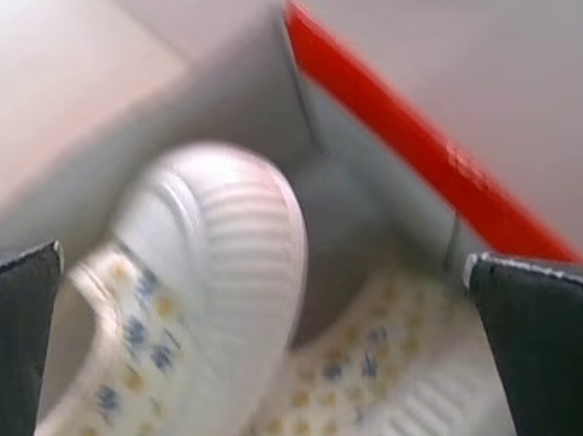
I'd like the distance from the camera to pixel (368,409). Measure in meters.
0.20m.
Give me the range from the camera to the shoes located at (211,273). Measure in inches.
7in.
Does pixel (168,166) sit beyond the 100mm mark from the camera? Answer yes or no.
Yes.
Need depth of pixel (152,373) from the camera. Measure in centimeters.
18cm.
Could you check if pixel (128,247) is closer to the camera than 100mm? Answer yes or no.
No.
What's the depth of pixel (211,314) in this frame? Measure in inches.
7in.
